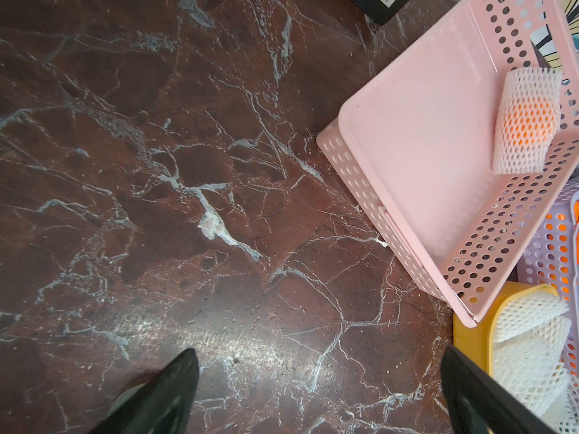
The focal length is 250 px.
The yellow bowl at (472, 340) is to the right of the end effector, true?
yes
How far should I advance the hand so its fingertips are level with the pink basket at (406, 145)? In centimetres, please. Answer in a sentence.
The gripper's remaining advance to be level with the pink basket at (406, 145) is 26.0 centimetres.
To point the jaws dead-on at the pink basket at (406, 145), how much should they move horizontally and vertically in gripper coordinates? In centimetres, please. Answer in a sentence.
In the gripper's own frame, pointing the fingers straight at the pink basket at (406, 145) calls for a shift of 11.3 centimetres to the right and 2.4 centimetres up.
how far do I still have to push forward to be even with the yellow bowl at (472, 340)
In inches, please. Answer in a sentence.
Looking down the gripper's axis, the fingertips are behind the yellow bowl at (472, 340) by 6.3 inches.
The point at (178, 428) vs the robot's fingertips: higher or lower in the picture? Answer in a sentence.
In the picture, the point at (178, 428) appears lower than the robot's fingertips.
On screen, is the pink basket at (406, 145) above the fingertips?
Yes.
